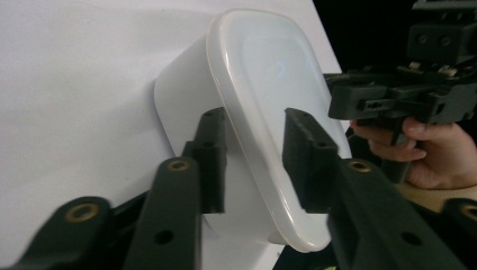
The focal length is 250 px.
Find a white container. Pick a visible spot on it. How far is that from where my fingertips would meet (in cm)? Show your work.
Where the fingertips would meet: at (249, 124), depth ≈ 10.8 cm
White container: at (248, 71), depth ≈ 10.7 cm
Ahead = object depth - fingertip depth = 10.7 - 10.8 = -0.1 cm
Right of the fingertips ≈ -0.1 cm
Down from the fingertips ≈ -2.3 cm
Straight-line distance = sqrt(ahead^2 + right^2 + down^2) = sqrt((-0.1)^2 + (-0.1)^2 + (-2.3)^2) = 2.3 cm
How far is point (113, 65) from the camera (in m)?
0.13
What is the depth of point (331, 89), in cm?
19.3
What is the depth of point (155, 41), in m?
0.16
